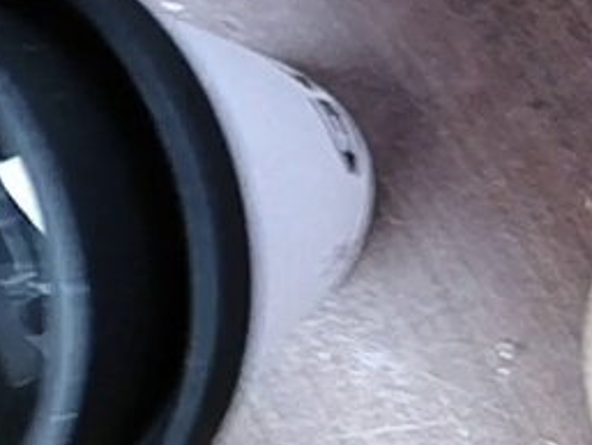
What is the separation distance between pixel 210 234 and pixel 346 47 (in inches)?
4.46

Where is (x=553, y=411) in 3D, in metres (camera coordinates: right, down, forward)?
(0.063, 0.045, 0.179)

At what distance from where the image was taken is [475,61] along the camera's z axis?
17.5 cm

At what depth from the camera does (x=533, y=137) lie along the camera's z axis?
6.80 inches

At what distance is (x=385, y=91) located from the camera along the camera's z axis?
183 mm

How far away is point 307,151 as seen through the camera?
140 mm

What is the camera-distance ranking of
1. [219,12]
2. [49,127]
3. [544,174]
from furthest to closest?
[219,12]
[544,174]
[49,127]

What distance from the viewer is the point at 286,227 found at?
4.92 inches

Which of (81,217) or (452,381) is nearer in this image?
(81,217)

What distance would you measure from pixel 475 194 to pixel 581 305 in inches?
1.41

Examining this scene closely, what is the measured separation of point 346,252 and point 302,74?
4.3 cm

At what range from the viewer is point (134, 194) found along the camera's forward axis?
0.082 meters

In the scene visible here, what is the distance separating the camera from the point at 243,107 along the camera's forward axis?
0.395ft

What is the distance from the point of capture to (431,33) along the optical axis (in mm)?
178

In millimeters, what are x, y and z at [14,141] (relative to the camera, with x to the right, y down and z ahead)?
(-28, -8, 74)

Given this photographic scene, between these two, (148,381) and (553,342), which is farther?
(553,342)

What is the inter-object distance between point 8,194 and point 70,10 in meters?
0.023

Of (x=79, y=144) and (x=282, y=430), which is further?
(x=282, y=430)

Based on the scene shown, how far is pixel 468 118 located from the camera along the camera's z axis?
0.583 ft

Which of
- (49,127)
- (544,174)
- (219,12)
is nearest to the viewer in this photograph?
(49,127)

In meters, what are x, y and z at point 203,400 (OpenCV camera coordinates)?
(-0.010, 0.020, 0.087)
